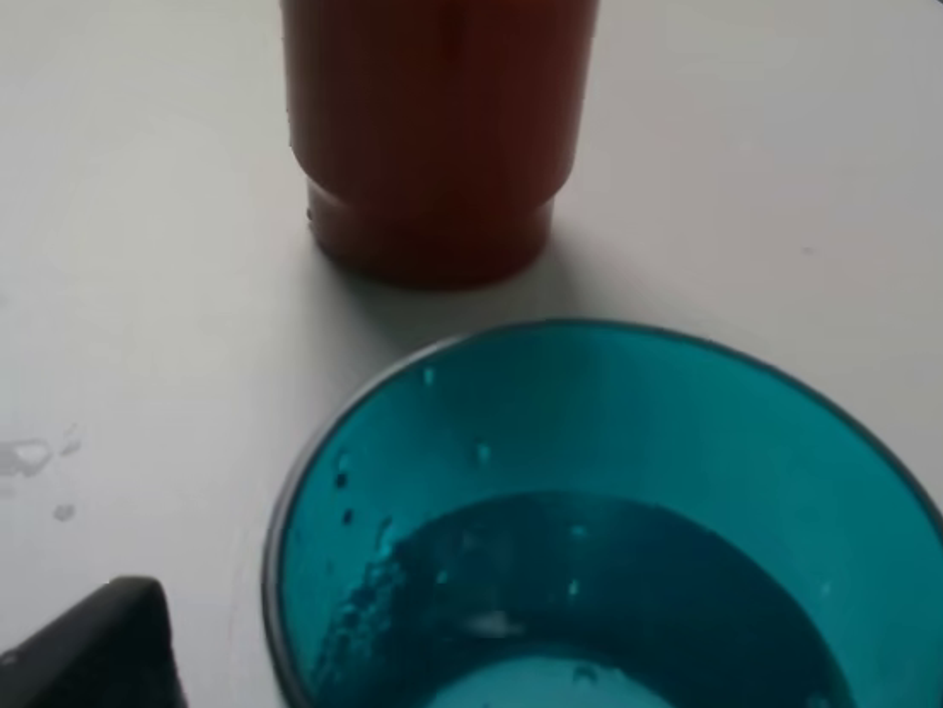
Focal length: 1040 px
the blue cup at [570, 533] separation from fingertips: 3 cm
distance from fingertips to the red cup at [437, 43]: 15 cm
